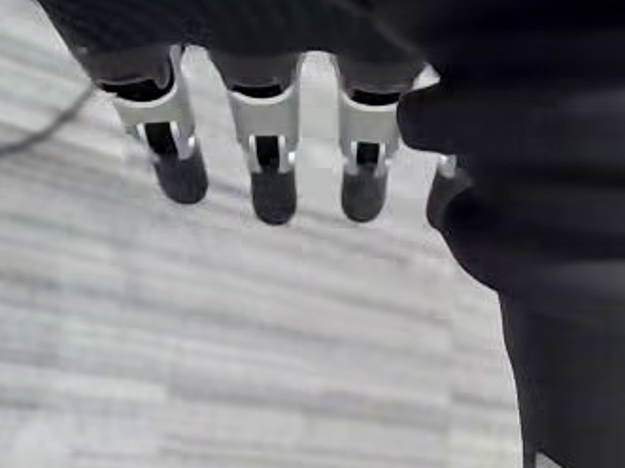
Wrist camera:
camera range to the point at (12, 40): 67.6 cm
distance camera to the point at (431, 267): 86.0 cm
estimated depth of the point at (505, 433): 82.7 cm
nearer of the point at (525, 317) and the point at (456, 299): the point at (525, 317)
depth reading for the point at (401, 21): 6.4 cm
the point at (539, 384) distance from viewpoint: 6.5 cm
